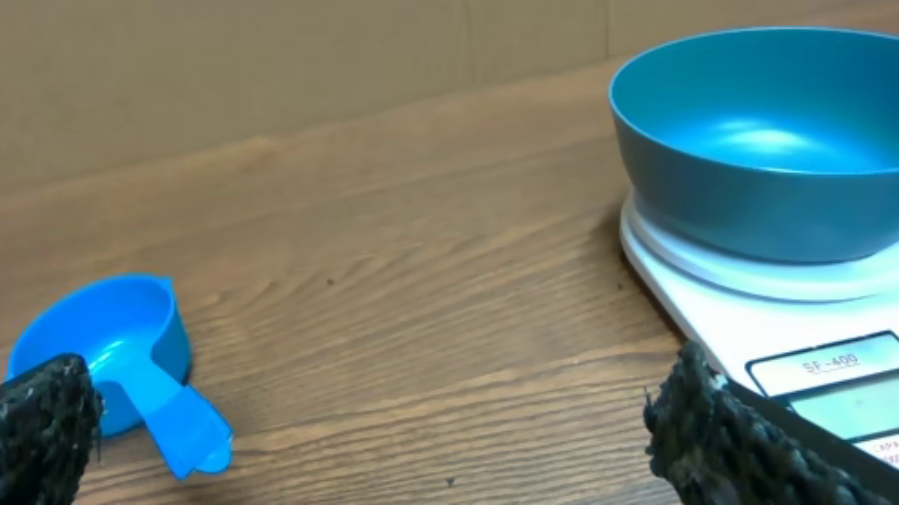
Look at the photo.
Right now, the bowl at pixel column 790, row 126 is 14.3 inches from the gripper tips.
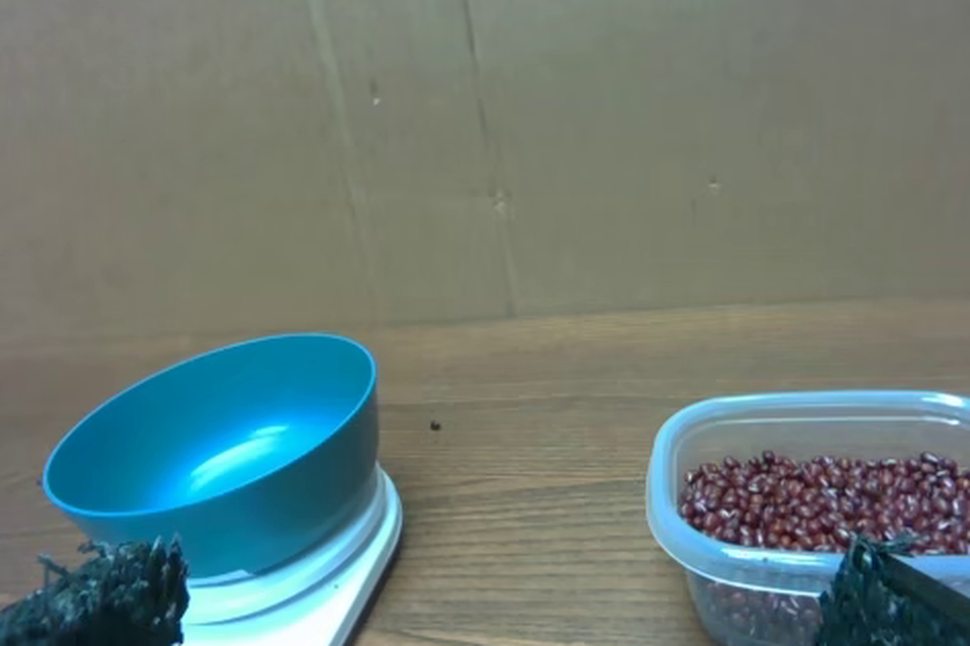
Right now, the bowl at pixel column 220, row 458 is 14.3 inches from the gripper tips.
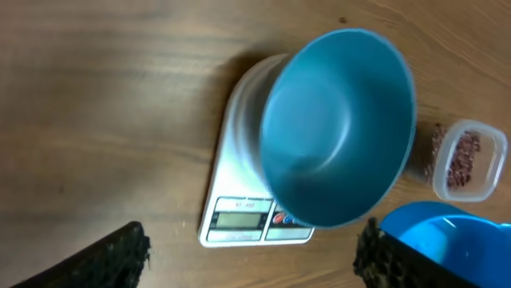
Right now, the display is 7.9 inches from the gripper tips.
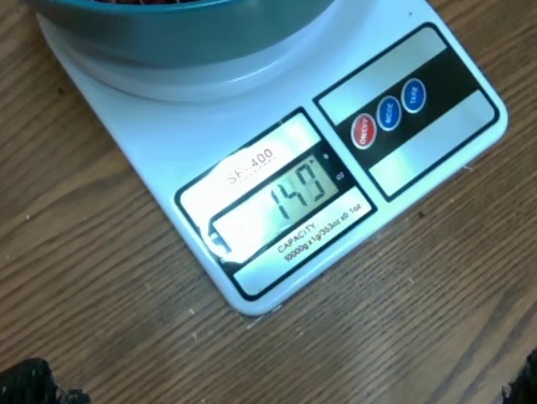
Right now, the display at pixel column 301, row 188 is 4.7 inches from the gripper tips.
